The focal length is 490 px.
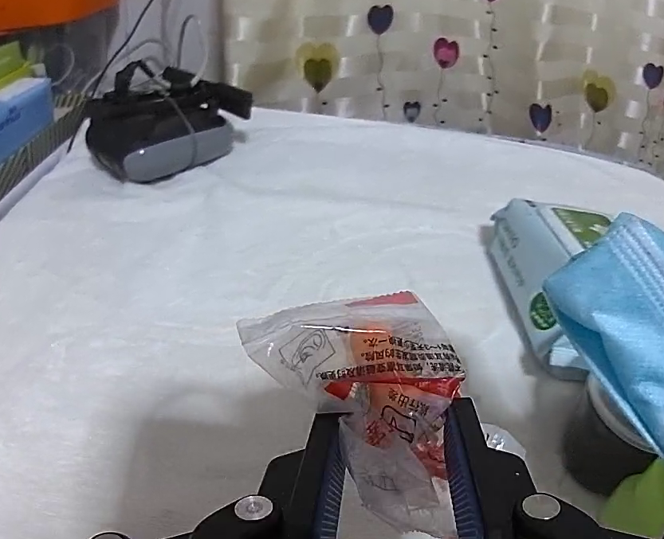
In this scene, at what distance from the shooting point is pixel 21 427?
0.719 feet

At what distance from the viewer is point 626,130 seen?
727 mm

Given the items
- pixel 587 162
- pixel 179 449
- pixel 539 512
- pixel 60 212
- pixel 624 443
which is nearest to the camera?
pixel 539 512

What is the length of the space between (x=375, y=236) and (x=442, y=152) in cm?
19.7

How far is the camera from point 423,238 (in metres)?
0.384

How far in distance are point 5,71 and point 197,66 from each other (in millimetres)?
329

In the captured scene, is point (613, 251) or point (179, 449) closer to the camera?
point (613, 251)

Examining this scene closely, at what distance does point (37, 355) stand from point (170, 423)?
4.10 inches

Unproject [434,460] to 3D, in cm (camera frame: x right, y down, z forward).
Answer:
(2.3, 4.5, 10.8)

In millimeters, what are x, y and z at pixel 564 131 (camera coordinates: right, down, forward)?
(385, -237, 737)

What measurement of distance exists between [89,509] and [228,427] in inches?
3.29

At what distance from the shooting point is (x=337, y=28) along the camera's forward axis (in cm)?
63.6

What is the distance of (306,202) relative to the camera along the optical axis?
16.38 inches

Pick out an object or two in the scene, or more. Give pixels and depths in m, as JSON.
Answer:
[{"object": "wipes pack", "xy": [531, 255], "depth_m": 0.301}]

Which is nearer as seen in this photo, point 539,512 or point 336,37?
point 539,512

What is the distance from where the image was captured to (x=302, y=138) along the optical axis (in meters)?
0.530

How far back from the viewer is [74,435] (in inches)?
8.70

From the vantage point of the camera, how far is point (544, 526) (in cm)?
6.6
